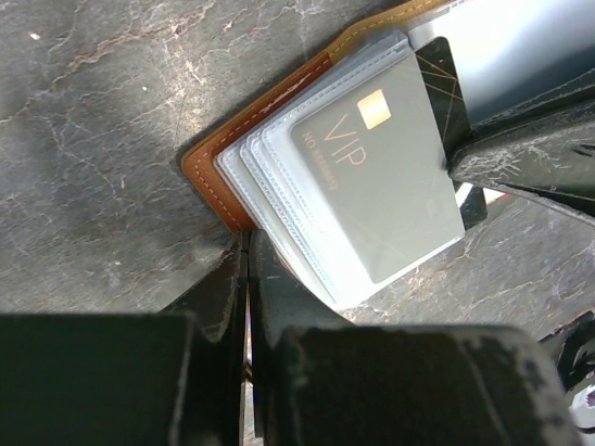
[request] Moving the wallet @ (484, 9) toward the grey credit card: is that a move to the left or to the right in this view?
[reply] Left
[request] Does forward motion of 0.07 m put the gripper's fingertips on the far side of the point level with the wallet? Yes or no?
[reply] Yes
[request] Quick one: in the image, is the grey credit card down or up from the wallet?
[reply] Down
